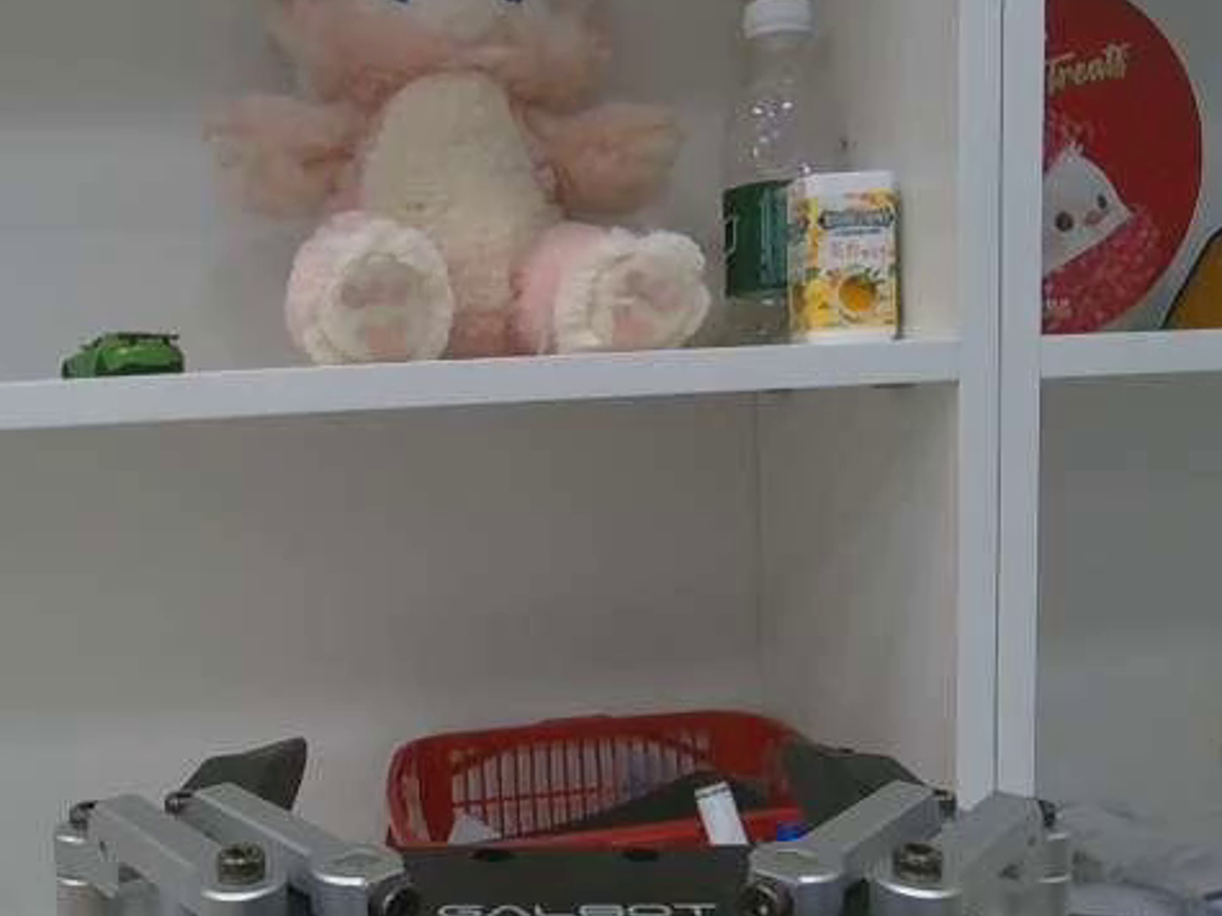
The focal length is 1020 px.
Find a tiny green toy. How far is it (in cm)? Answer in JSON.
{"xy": [114, 356], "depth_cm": 46.6}
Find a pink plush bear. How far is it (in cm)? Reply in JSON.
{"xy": [446, 140], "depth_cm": 51.8}
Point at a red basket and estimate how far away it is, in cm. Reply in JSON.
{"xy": [531, 780], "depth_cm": 67.6}
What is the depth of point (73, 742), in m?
0.65
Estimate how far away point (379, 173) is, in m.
0.52
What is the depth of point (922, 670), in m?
0.48
